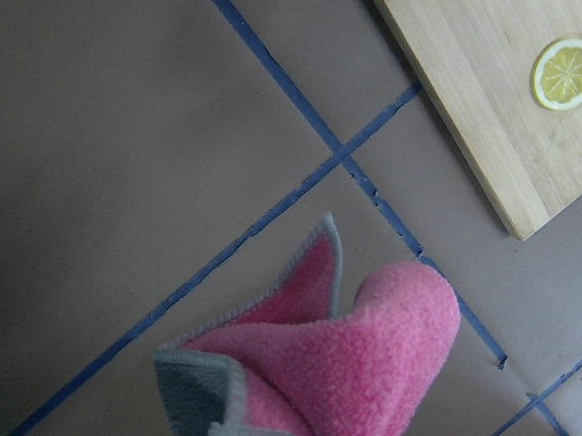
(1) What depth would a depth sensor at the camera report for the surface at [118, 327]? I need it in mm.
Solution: 420
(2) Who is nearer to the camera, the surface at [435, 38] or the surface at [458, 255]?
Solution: surface at [435, 38]
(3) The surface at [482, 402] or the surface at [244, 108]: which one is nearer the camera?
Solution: surface at [244, 108]
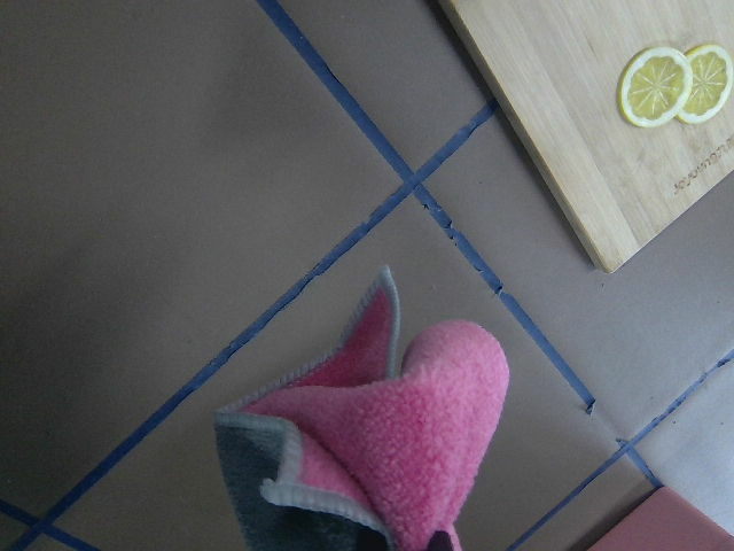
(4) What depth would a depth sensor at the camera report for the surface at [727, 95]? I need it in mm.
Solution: 428
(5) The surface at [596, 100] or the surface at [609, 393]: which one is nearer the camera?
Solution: surface at [596, 100]
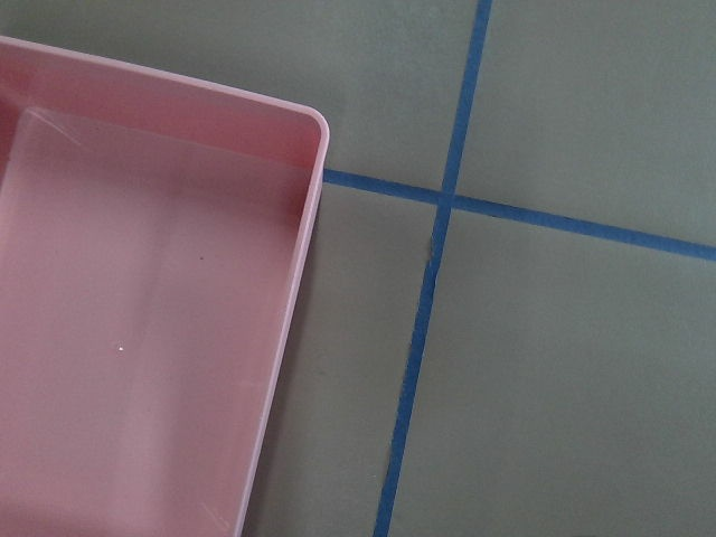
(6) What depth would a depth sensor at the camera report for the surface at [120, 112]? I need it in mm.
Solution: 348
